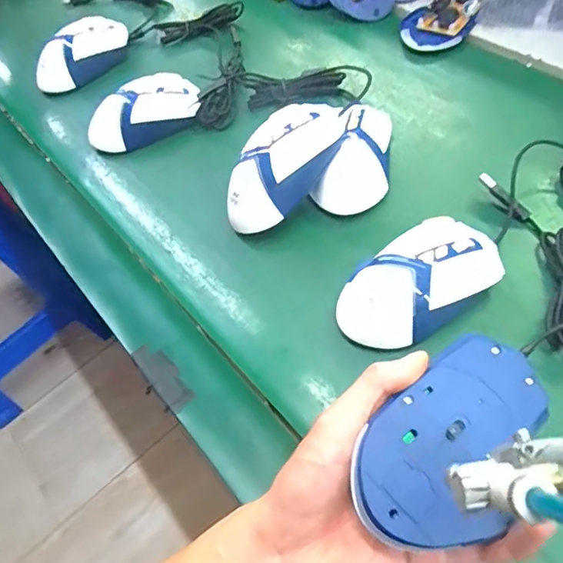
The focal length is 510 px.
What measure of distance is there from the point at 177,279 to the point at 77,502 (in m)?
0.96

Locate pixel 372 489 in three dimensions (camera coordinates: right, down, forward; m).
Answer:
(0.043, 0.098, 0.239)

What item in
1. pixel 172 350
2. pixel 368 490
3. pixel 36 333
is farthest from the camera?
pixel 36 333

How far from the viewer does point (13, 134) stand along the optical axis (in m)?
0.64

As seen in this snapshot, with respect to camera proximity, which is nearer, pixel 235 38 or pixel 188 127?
pixel 188 127

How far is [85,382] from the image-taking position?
4.327 ft

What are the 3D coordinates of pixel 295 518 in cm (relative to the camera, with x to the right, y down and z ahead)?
(0.7, 11.6, 25.0)

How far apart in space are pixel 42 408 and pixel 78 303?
32.9 cm

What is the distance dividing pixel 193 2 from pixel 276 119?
46.5 cm

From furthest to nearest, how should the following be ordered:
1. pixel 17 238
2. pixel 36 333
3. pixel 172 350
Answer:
pixel 36 333 > pixel 17 238 > pixel 172 350

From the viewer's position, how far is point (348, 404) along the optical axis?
0.26m

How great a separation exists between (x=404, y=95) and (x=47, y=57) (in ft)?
1.45

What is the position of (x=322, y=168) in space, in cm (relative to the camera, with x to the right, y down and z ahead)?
(3.4, -9.3, 42.2)

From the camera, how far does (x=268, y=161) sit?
0.41 meters

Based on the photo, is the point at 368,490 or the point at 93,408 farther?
the point at 93,408

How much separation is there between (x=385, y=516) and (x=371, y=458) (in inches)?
1.03

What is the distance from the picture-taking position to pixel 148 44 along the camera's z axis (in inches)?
26.84

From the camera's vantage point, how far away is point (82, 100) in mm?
618

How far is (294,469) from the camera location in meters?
0.26

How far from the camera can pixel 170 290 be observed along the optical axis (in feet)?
1.40

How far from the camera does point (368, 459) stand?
9.68 inches

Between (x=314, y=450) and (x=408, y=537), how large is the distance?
5.7 cm

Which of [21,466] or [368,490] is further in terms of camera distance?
[21,466]
